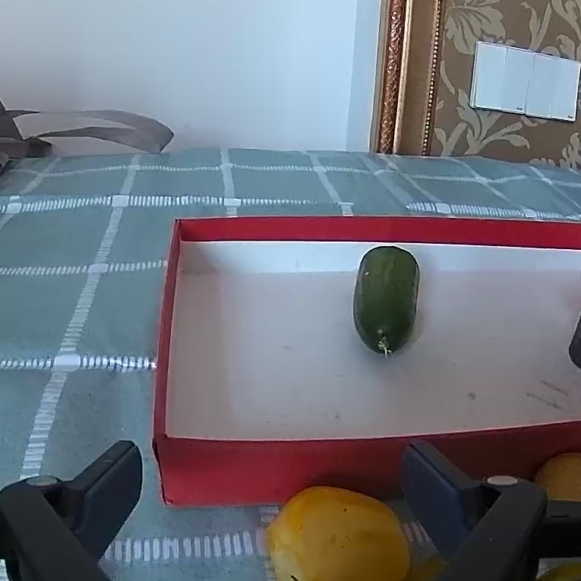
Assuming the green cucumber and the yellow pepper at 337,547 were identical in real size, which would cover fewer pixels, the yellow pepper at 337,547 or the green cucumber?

the green cucumber

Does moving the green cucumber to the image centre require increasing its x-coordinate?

no

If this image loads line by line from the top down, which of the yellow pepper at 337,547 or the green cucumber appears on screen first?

the green cucumber

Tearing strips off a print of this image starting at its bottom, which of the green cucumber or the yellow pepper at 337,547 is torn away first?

the yellow pepper

